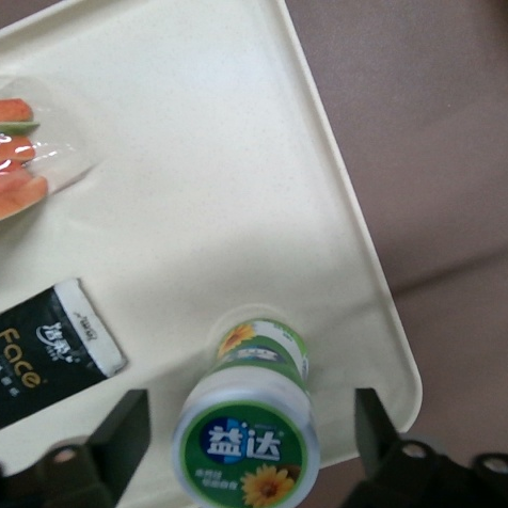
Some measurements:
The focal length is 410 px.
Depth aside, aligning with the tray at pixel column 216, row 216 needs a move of 2.5 centimetres left and 6.6 centimetres up.
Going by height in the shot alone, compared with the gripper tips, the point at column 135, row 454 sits lower.
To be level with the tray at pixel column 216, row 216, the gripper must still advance 6.9 centimetres.
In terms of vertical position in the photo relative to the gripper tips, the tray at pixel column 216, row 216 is further up.
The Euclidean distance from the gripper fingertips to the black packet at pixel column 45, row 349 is 11.5 centimetres.
